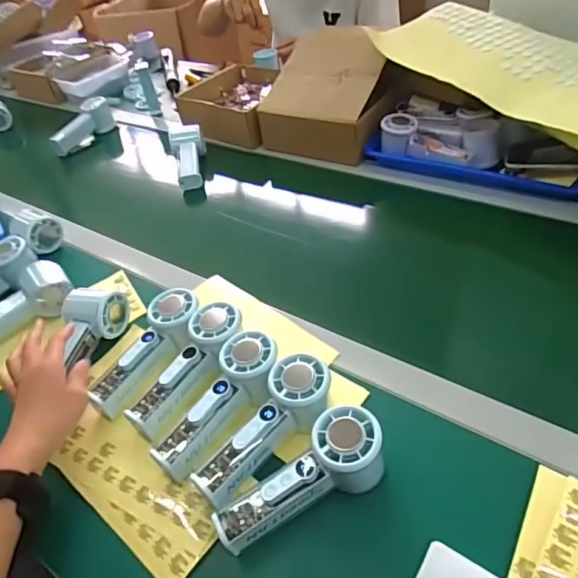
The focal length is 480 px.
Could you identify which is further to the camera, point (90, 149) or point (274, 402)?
point (90, 149)

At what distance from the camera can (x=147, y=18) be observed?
1626 millimetres

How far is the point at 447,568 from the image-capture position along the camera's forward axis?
1.186 feet

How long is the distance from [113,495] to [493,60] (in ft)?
2.42

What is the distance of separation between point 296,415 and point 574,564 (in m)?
0.24

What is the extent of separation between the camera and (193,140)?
87.6 centimetres

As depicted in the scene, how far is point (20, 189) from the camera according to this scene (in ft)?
4.57

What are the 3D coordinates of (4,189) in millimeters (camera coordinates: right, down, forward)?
(-798, -280, 1360)

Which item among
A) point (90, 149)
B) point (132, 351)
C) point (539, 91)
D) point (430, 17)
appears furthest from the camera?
point (90, 149)

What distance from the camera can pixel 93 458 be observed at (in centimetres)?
47.5

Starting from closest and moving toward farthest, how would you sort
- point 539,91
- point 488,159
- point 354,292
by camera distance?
point 539,91 → point 488,159 → point 354,292

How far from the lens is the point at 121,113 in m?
1.12

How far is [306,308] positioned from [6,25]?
110.4 centimetres

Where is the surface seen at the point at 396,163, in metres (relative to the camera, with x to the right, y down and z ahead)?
(0.170, -0.198, 0.766)

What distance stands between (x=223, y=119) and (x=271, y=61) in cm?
27.3

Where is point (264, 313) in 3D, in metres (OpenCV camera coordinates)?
(-0.030, 0.030, 0.589)

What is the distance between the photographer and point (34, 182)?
4.600 feet

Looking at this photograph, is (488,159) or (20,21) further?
(20,21)

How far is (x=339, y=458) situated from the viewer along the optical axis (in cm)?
39.1

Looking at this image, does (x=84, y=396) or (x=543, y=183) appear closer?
(x=84, y=396)

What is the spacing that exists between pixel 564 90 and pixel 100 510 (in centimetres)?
73.0

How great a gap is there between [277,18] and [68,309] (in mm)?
1040

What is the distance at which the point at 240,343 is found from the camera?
1.573 feet
